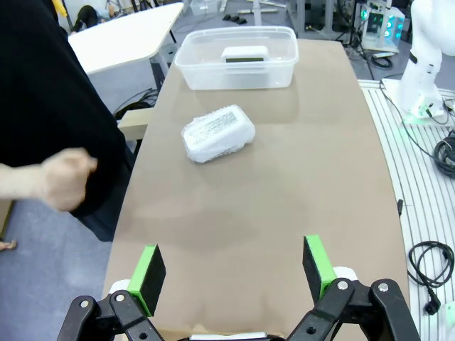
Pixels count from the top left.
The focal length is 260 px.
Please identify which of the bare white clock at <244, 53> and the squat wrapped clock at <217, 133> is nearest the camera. the squat wrapped clock
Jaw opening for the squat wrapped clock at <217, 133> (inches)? 3.9 in
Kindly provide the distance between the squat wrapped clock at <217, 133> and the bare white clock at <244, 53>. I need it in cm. 29.8 cm
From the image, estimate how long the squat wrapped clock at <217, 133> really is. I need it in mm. 152 mm
